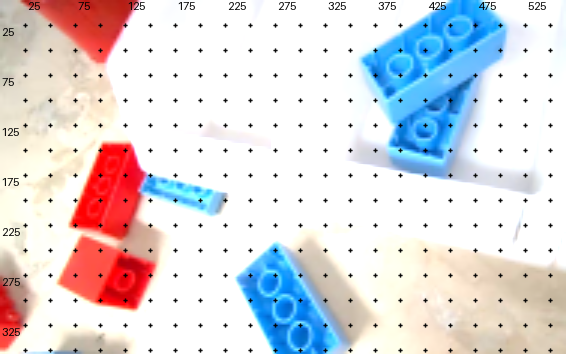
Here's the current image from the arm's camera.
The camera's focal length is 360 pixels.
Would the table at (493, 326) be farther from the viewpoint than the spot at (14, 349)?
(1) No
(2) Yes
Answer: (1)
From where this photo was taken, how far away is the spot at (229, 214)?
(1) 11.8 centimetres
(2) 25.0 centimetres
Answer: (2)
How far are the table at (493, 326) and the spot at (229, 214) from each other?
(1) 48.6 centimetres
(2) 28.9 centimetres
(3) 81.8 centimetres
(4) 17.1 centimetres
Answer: (4)
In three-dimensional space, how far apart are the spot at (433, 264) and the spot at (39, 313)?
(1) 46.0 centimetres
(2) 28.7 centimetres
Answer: (2)
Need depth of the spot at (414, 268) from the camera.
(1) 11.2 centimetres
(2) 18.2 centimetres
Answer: (2)
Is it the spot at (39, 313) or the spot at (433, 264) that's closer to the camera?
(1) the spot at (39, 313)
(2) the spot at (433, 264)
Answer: (2)
